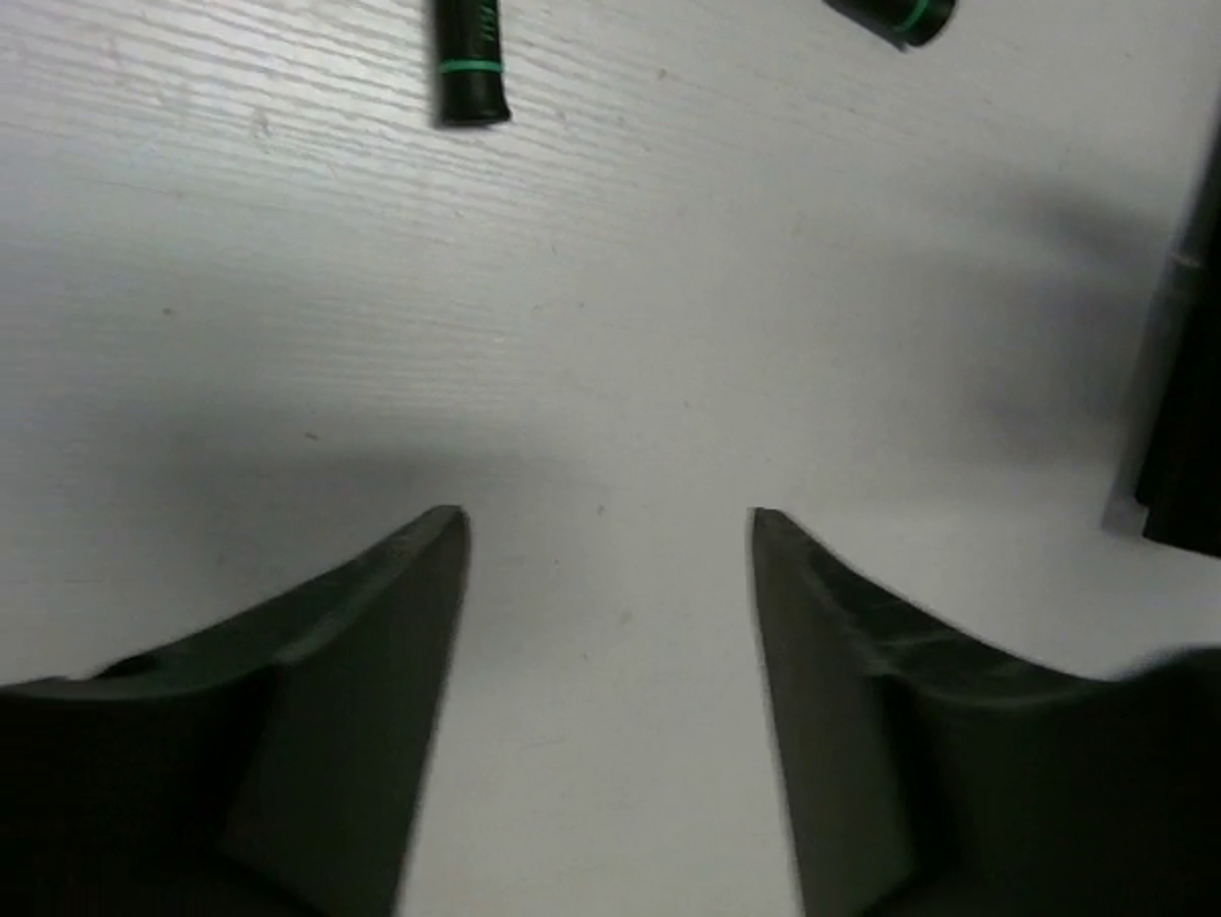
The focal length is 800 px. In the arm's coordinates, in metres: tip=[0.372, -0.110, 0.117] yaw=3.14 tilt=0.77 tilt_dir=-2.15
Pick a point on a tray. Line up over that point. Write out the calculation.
Tray: at (1217, 370)
Where the gripper would land: (457, 415)
Gap right in the picture ≈ 0.334 m
Gap up in the picture ≈ -0.006 m (as if seen from straight overhead; perspective puts the point's pixel above the landing spot)
Picture right, in the arm's axes = (cos(yaw), sin(yaw)) = (cos(3.14), sin(3.14)) = (-1.000, 0.002)
Picture up, in the arm's axes = (-sin(yaw), cos(yaw)) = (-0.002, -1.000)
Move = gap right * picture right + gap up * picture up = 0.334 * (-1.000, 0.002) + (-0.006) * (-0.002, -1.000) = (-0.334, 0.007) m
New position = tip + move = (0.372, -0.110) + (-0.334, 0.007) = (0.038, -0.103) m
Length of the move = sqrt((-0.334)^2 + 0.007^2) = 0.334 m
Already lined up (within 0.02 m)? 0.334 >= 0.02, so no
